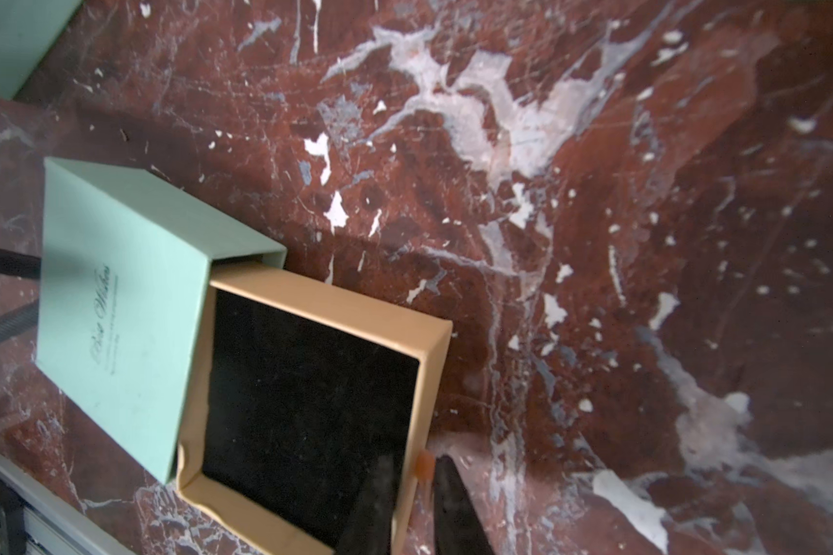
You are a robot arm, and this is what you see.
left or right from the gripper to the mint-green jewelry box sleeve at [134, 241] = left
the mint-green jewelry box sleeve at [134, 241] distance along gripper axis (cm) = 4
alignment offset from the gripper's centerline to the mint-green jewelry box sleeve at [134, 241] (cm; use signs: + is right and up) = (-10, 5)
